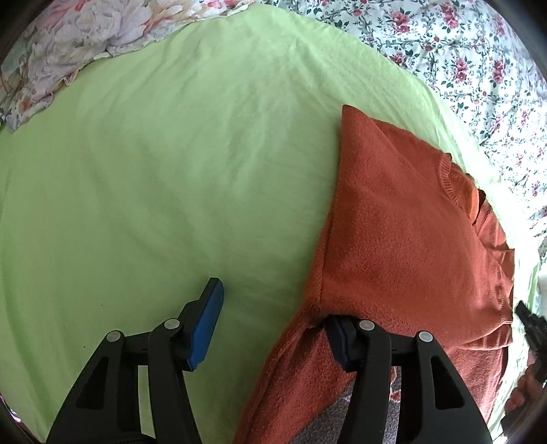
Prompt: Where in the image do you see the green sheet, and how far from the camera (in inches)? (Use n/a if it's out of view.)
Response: column 171, row 171, 5.5 in

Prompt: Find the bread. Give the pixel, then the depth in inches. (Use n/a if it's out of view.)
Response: n/a

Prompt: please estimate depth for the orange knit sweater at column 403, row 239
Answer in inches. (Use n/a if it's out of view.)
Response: approximately 5.6 in

